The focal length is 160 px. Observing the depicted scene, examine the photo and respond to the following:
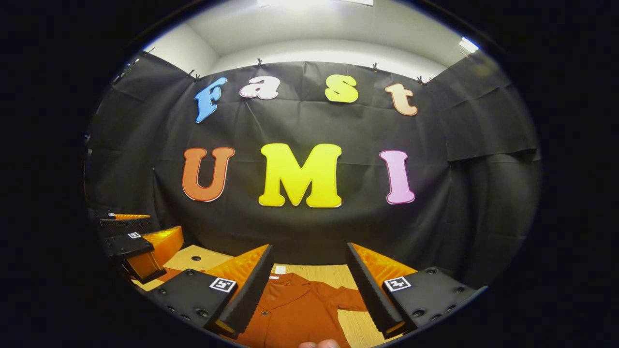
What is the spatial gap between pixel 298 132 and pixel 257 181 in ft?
1.035

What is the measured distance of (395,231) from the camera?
67.2 centimetres

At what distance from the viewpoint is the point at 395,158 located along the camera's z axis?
705 millimetres

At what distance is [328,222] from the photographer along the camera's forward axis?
65.2cm

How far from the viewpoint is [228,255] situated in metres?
0.633

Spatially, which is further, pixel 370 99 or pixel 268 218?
pixel 370 99

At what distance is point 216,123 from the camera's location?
2.182 feet

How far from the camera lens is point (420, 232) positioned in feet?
2.215

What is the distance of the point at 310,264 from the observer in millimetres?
654

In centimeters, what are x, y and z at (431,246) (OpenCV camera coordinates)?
(76.4, 49.3, 66.4)

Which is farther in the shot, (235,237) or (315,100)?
(315,100)

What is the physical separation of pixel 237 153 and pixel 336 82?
718 millimetres

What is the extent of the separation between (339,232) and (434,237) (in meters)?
0.664

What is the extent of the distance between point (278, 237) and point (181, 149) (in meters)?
0.727

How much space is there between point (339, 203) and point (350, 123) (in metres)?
0.455

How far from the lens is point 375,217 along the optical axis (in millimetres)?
664

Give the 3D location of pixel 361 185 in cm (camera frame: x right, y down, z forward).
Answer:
(23.0, 3.8, 67.8)

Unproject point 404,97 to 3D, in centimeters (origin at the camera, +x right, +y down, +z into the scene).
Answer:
(62.4, -60.5, 76.5)

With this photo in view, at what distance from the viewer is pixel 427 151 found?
2.345 ft

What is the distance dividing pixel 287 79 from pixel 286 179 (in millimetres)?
645
